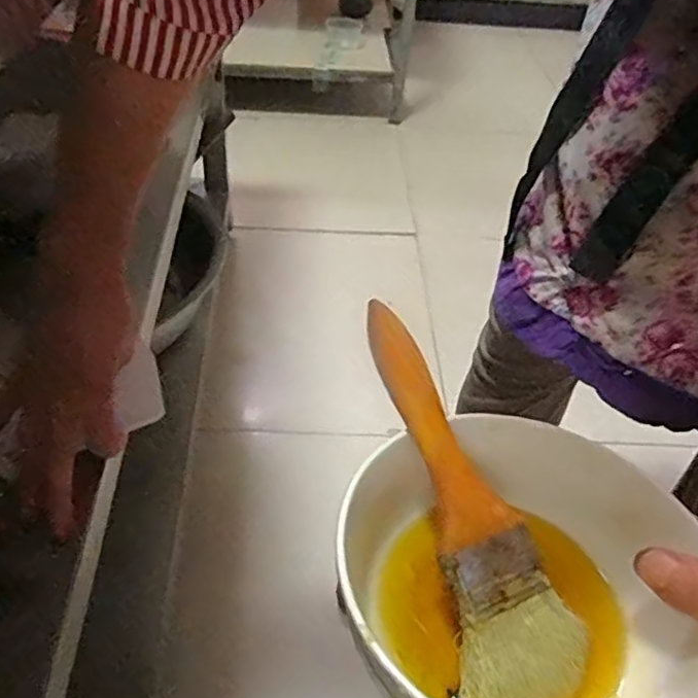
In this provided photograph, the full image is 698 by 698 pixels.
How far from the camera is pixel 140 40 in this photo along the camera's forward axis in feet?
1.043

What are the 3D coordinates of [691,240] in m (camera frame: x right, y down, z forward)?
(0.259, -0.082, 0.484)

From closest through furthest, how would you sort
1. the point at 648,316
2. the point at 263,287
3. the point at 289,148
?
1. the point at 648,316
2. the point at 263,287
3. the point at 289,148

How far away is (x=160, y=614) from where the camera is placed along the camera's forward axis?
0.829 m

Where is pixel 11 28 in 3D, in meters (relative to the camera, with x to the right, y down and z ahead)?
(-0.165, -0.157, 0.304)

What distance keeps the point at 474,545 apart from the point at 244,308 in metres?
1.085

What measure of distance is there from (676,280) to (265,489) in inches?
26.97

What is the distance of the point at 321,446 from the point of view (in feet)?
3.399

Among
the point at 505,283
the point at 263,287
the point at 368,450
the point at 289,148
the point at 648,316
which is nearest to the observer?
the point at 648,316

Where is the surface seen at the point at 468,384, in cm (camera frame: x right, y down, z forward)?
(13.0, 3.9, 68.9)

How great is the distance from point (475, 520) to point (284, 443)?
2.605 ft

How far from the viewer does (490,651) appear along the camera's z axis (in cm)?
24.5

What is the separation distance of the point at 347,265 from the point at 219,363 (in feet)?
1.325

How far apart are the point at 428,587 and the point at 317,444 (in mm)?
754

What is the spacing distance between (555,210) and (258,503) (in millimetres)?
632

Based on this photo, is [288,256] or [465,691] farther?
[288,256]

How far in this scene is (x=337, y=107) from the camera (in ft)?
6.606

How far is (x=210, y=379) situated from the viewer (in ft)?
3.728

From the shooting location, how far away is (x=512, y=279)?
1.903ft

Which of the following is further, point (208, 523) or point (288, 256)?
point (288, 256)

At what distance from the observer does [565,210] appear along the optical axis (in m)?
0.514

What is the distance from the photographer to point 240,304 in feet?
4.269

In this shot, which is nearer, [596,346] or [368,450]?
[596,346]
